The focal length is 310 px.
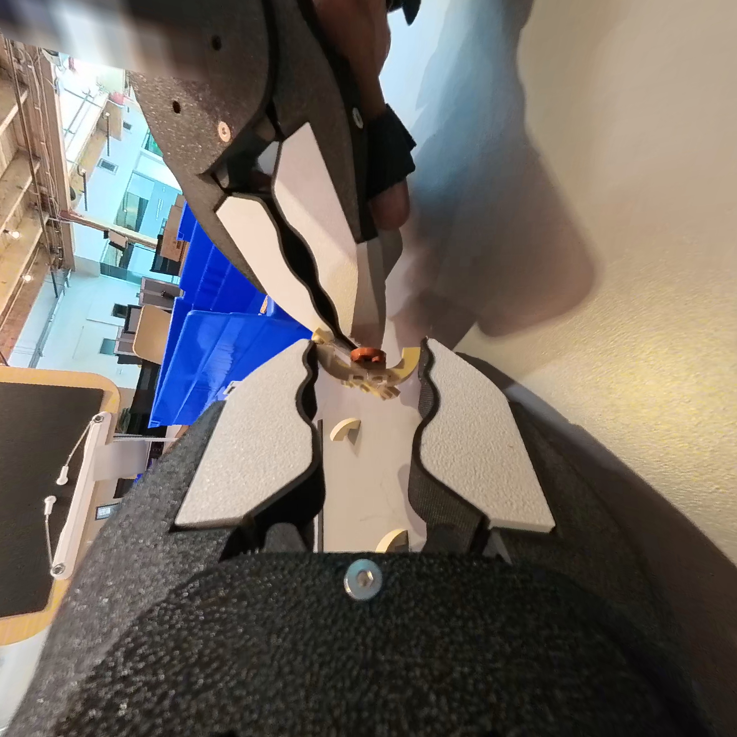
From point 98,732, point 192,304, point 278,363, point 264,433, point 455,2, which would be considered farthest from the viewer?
point 192,304

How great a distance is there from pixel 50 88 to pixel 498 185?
277.92 inches

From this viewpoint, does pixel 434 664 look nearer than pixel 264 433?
Yes

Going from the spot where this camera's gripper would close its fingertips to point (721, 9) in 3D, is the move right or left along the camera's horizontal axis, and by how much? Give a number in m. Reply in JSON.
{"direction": "right", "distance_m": 0.106}

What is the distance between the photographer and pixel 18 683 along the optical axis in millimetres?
3711

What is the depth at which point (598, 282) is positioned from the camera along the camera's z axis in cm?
10.5

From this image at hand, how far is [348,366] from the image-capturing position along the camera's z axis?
133 millimetres

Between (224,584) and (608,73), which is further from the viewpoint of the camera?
(608,73)

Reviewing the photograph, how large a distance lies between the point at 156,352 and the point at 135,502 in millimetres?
2050

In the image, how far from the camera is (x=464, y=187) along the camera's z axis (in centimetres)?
16.4

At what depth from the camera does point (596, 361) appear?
10.1 centimetres

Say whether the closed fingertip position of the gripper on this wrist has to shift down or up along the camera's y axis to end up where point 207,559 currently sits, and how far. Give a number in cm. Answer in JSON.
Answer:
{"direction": "down", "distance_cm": 4.5}

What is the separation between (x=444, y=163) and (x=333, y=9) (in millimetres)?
96

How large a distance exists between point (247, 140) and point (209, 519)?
12.7cm

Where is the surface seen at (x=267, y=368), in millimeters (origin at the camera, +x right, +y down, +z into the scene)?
(-34, 0, 105)

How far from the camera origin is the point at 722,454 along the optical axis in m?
0.076

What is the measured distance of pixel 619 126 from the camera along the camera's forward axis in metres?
0.109

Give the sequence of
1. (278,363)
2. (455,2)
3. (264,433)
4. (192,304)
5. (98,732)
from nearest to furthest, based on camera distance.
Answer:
(98,732)
(264,433)
(278,363)
(455,2)
(192,304)

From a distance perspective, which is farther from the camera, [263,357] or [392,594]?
[263,357]

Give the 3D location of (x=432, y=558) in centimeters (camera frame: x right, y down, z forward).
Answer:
(1.1, 3.2, 5.2)

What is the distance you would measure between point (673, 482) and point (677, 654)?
41 mm

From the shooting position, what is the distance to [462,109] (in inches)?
6.97

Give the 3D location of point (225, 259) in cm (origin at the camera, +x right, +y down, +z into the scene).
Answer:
(-19.5, -14.8, 42.1)

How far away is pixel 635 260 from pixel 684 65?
6.2 centimetres

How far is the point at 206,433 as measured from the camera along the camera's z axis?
0.080 metres

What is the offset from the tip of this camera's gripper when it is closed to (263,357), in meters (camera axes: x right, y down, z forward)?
(-0.095, 0.001, 0.138)

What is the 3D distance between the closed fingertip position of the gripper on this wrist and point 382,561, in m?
0.101
